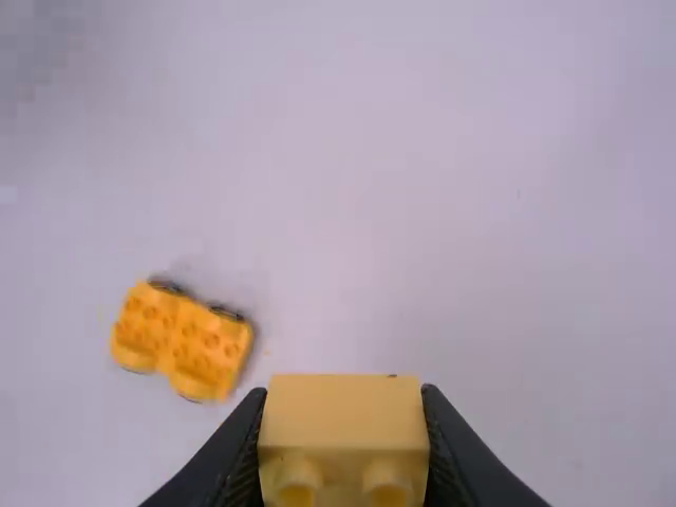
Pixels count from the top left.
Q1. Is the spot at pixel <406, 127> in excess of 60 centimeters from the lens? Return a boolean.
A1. False

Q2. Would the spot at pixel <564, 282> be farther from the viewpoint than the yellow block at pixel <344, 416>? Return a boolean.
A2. True

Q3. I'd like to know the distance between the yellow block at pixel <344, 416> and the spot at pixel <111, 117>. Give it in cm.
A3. 34.5 centimeters.

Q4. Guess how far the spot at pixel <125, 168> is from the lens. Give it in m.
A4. 0.324 meters.

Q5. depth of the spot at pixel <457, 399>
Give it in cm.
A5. 26.6 centimeters.

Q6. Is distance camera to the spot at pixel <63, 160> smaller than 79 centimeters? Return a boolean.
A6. True

